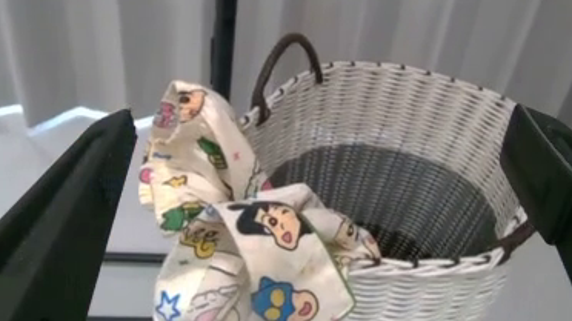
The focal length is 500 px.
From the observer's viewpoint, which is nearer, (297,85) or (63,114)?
(297,85)

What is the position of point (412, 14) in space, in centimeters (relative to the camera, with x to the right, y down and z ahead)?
(31.7, -36.5, 121.8)

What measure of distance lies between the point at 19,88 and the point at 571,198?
131.2cm

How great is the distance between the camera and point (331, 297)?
349 millimetres

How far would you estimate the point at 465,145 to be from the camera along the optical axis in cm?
77.6

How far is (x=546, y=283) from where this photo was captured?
3.428ft

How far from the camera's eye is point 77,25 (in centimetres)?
117.6

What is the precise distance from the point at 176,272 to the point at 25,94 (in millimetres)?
1035

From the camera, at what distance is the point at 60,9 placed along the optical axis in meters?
1.15

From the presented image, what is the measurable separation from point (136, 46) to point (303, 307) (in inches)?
40.01

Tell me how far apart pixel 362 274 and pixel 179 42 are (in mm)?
940

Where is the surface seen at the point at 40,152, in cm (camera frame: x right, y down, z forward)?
(-56.2, -1.9, 113.3)

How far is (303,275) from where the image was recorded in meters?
0.34

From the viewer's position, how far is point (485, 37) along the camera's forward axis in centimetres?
127.9

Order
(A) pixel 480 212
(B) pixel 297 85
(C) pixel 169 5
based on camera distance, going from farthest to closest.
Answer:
(C) pixel 169 5 > (A) pixel 480 212 > (B) pixel 297 85

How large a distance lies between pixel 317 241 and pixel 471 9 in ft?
3.56

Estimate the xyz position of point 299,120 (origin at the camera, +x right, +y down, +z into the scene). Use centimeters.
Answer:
(1.9, -5.6, 68.4)

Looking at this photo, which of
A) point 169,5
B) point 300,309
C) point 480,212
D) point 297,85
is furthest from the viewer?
point 169,5

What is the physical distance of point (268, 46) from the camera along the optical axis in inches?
47.66

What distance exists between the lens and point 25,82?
1.20 meters

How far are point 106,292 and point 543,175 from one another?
84.5 centimetres

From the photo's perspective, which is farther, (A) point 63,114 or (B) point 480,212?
(A) point 63,114
